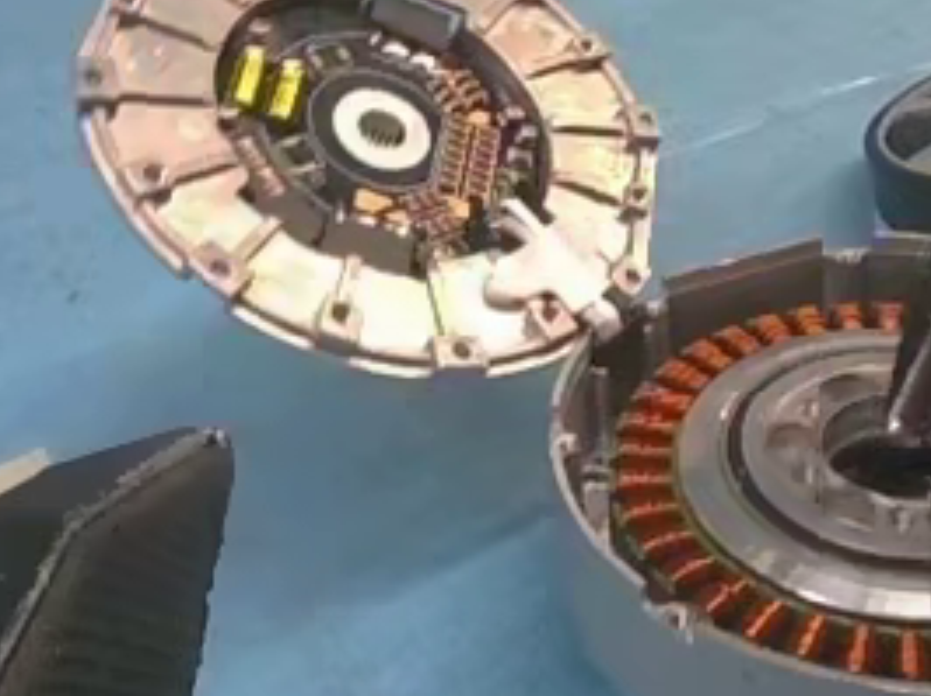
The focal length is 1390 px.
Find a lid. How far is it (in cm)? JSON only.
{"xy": [355, 124], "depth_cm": 22.0}
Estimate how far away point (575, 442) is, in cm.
19.4
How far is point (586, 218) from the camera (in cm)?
22.1
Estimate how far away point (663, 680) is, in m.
0.17
